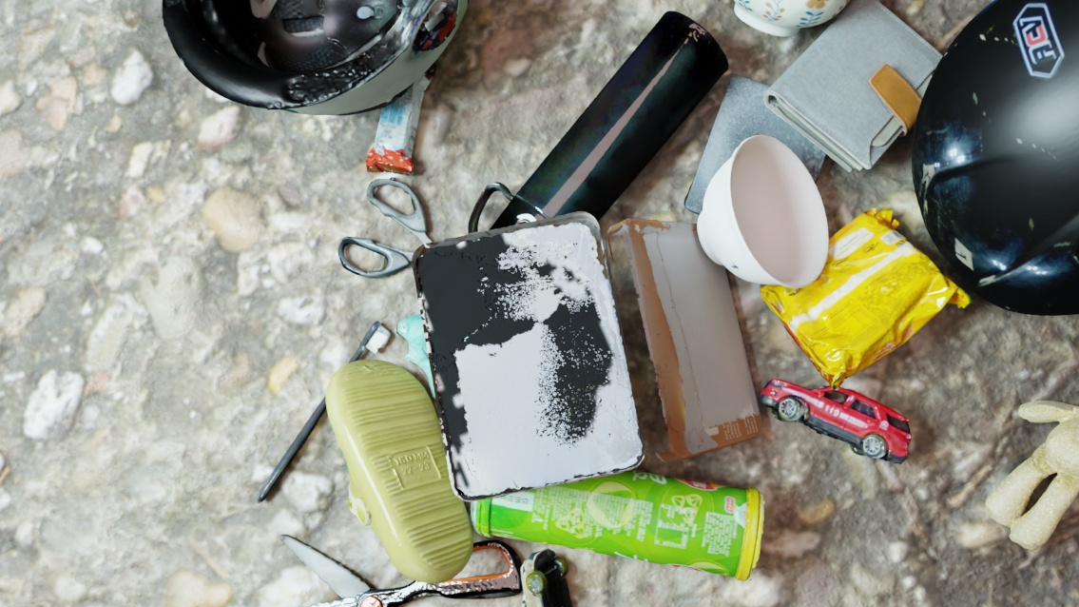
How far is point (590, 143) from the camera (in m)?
0.667
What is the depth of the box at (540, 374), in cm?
62.5
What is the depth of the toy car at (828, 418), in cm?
68.1
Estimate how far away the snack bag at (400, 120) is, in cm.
73.7
